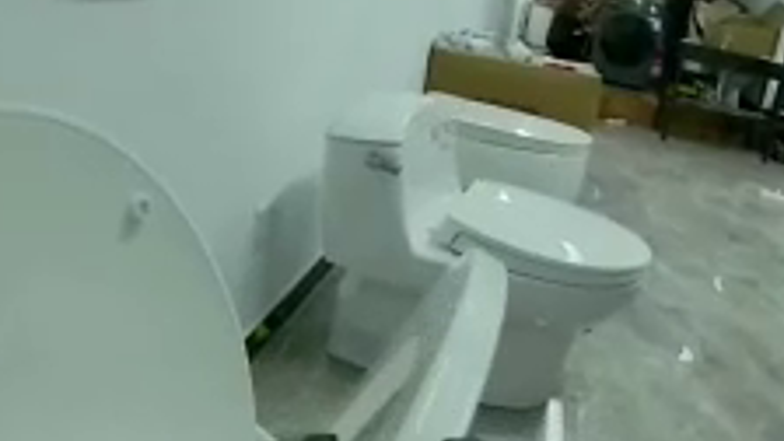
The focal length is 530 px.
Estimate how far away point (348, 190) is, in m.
1.054
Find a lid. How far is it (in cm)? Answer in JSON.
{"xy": [554, 243], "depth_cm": 105.6}
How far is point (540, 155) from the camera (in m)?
1.642
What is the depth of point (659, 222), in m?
2.370
